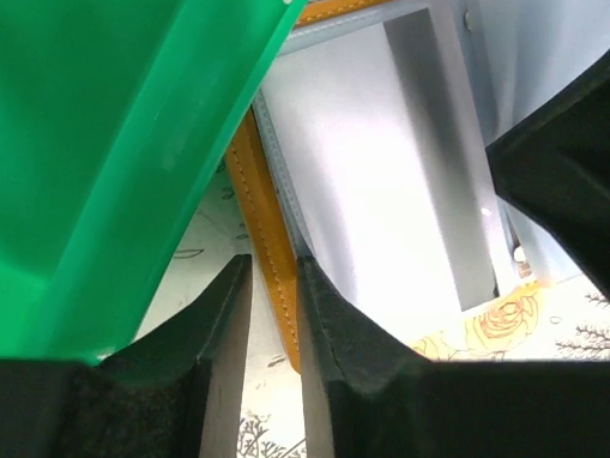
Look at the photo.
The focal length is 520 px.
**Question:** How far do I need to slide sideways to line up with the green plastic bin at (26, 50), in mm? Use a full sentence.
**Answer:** The off-center distance of the green plastic bin at (26, 50) from the gripper centerline is 64 mm to the left.

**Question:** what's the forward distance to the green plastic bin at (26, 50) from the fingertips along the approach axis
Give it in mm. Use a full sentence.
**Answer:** The along-axis distance from the fingertips to the green plastic bin at (26, 50) works out to 34 mm.

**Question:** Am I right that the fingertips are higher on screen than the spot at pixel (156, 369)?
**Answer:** Yes.

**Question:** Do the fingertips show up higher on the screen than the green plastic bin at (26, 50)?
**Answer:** No.

